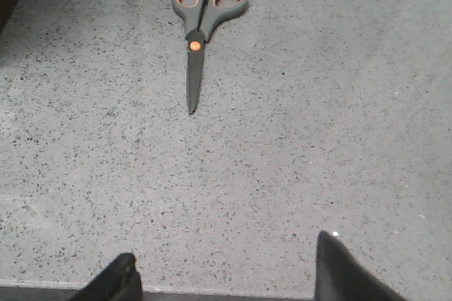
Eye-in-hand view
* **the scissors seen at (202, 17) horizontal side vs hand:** left
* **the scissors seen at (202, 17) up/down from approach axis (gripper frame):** 7.7 centimeters up
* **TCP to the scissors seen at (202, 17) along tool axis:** 33.6 centimeters
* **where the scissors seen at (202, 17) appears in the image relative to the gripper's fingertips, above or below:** above
